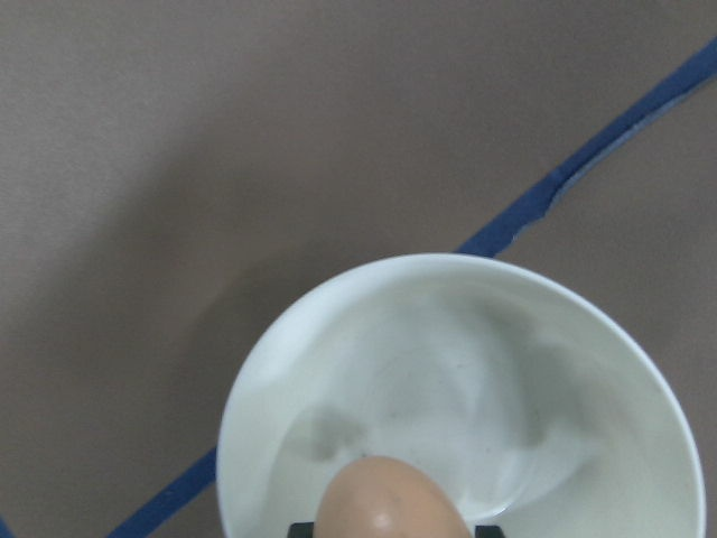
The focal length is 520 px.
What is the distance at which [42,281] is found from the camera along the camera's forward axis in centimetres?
20.4

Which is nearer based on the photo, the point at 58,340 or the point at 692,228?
the point at 692,228

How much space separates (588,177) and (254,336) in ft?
0.409

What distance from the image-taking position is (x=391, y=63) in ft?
0.567

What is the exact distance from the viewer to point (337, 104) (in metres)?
0.177

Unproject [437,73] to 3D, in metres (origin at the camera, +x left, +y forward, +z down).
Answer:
(-0.026, 0.170, -0.065)

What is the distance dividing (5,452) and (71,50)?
0.533ft

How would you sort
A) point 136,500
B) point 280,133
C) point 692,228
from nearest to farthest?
1. point 692,228
2. point 280,133
3. point 136,500

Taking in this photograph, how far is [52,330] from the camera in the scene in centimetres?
20.5

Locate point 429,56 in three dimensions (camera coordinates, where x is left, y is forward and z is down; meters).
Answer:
(-0.023, 0.171, -0.070)

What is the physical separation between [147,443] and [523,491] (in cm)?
13.9

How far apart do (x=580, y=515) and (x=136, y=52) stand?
220 millimetres

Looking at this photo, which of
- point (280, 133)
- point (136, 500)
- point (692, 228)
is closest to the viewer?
point (692, 228)

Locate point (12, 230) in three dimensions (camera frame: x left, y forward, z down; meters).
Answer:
(0.137, 0.205, -0.017)

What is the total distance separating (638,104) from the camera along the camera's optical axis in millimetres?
159

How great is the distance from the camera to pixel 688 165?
15.6 centimetres

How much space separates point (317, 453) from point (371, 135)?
0.110 metres

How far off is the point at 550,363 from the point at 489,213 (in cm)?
5.2

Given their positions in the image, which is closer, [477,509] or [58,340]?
[477,509]

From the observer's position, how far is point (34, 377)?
0.208 meters

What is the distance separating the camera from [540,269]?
16.9 cm

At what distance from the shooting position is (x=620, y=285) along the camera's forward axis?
0.163 m

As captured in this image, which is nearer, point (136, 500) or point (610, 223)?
point (610, 223)
